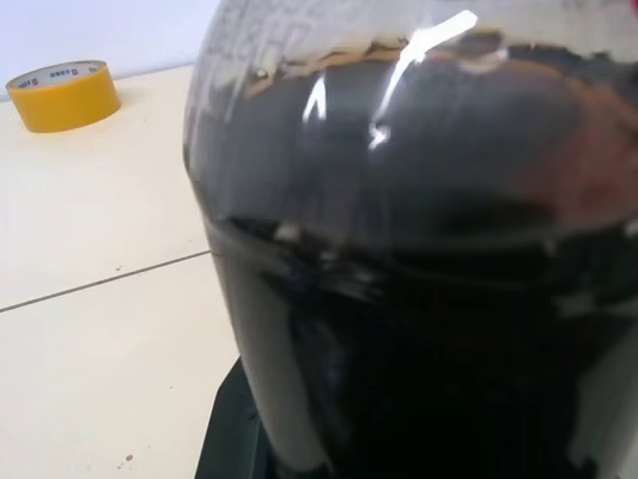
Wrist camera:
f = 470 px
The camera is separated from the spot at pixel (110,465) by 142 mm.
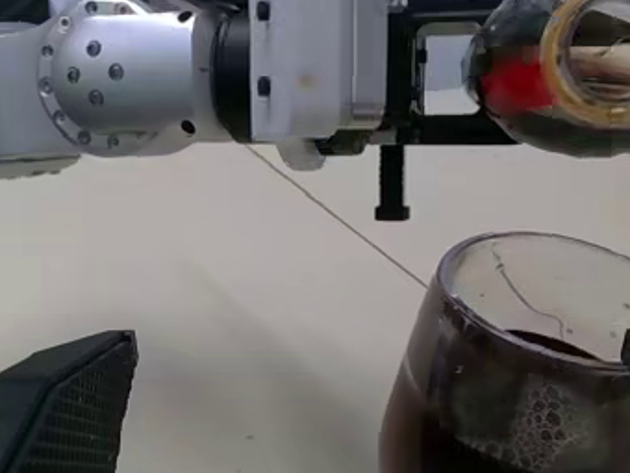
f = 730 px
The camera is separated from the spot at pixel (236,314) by 440 mm.
